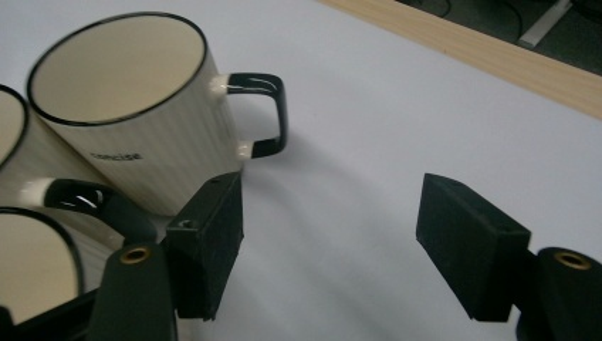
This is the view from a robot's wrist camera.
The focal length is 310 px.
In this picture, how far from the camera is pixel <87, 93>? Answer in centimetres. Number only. 17.9
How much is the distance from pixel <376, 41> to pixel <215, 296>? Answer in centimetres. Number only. 29.3
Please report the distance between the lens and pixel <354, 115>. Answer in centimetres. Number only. 25.1
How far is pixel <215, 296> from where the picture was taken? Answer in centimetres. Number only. 7.3
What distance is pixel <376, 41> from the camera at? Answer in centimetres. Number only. 30.2
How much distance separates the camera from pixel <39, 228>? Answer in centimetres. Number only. 10.6
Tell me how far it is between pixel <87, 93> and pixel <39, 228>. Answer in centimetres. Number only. 10.4
